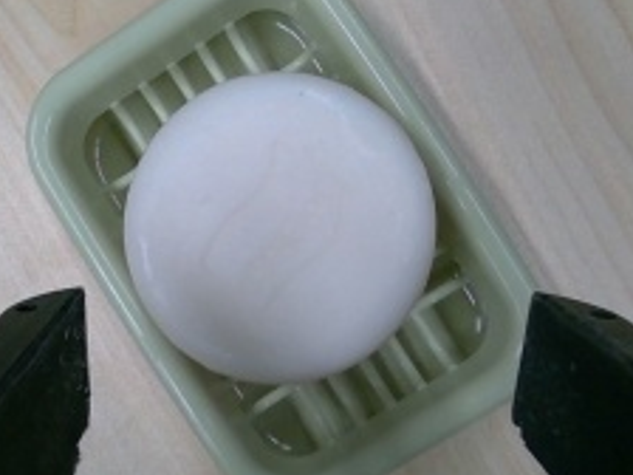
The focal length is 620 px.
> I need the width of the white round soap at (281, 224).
approx. 0.064 m
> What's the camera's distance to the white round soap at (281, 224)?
approx. 0.124 m
